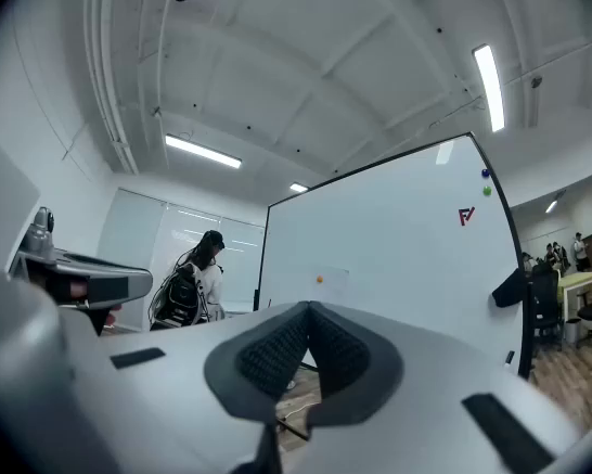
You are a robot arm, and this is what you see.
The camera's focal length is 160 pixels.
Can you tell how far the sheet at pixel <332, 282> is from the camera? 0.68 meters
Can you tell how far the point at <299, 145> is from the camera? 3.29 meters
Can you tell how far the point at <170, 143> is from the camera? 2.03 meters
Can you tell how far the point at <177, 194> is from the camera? 3.16 meters
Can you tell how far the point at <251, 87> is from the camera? 2.03 meters
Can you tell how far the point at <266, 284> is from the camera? 1.00 meters
